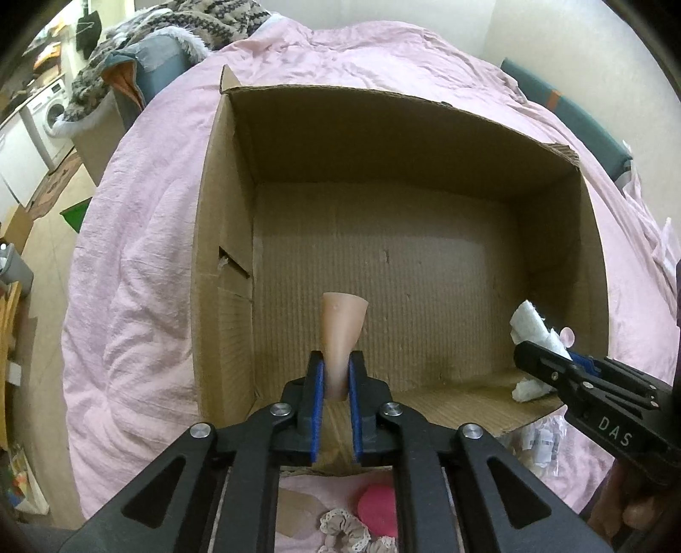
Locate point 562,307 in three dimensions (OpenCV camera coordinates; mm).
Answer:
(217, 18, 184)

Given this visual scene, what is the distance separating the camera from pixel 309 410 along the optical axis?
7.6 centimetres

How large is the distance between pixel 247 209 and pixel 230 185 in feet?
0.151

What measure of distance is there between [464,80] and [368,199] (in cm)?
109.7

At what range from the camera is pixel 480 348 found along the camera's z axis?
209 millimetres

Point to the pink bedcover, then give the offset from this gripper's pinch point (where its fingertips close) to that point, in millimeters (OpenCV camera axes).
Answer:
(136,255), offset (-199, -69, 73)

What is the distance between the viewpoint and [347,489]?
14.9 centimetres

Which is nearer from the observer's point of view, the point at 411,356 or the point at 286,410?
the point at 286,410

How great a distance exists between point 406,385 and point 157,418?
0.652 feet

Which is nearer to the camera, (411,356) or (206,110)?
(411,356)

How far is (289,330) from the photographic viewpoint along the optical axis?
0.631 feet

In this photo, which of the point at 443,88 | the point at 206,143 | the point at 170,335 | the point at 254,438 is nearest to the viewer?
the point at 254,438

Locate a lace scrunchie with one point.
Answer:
[344, 528]

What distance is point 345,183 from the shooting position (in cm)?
21.3

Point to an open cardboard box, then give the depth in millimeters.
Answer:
(383, 141), 155 millimeters

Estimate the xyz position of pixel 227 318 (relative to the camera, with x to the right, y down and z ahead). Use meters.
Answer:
(-0.057, 0.015, 0.128)

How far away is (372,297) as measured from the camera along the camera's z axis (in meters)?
0.204

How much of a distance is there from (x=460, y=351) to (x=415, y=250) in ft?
0.315

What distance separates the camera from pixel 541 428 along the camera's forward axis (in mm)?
160

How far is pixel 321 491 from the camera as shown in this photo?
146mm
